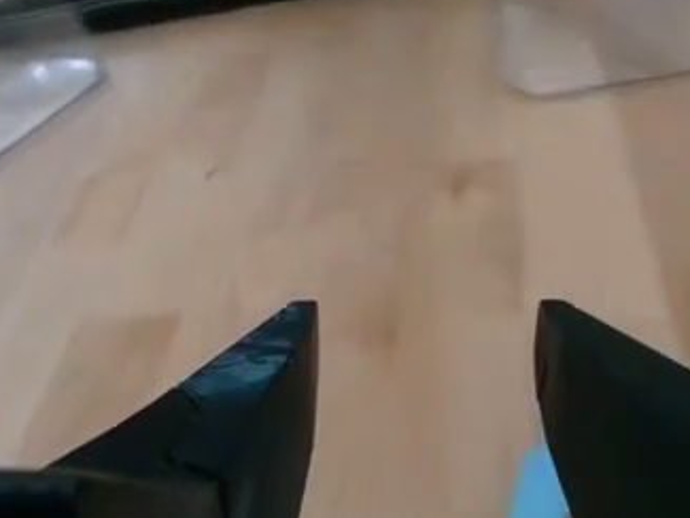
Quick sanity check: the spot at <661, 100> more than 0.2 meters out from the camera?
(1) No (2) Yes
(2) Yes
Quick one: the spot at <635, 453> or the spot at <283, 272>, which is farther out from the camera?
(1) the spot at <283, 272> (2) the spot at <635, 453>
(1) the spot at <283, 272>
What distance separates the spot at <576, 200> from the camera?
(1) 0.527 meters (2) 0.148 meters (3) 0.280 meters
(3) 0.280 meters
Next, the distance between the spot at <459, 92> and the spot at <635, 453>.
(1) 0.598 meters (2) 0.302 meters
(2) 0.302 meters
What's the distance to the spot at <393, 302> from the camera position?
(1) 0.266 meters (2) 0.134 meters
(1) 0.266 meters
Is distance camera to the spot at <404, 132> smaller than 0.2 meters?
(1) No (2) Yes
(1) No
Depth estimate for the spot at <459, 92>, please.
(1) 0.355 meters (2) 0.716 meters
(1) 0.355 meters
